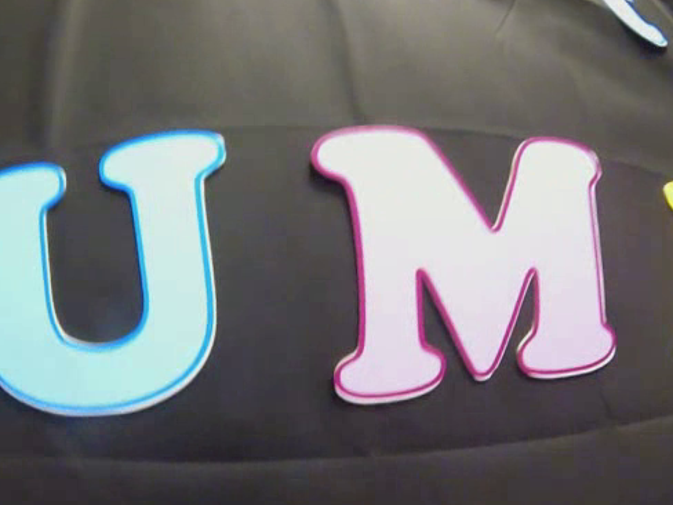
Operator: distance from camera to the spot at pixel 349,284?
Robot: 17.5 inches
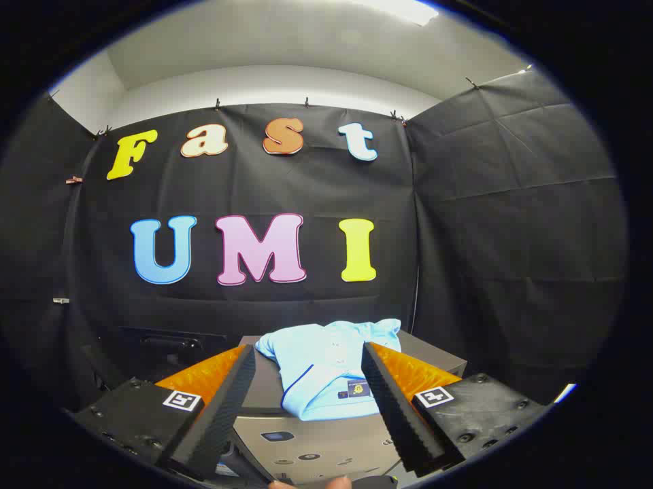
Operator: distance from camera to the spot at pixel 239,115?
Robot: 36.0 inches
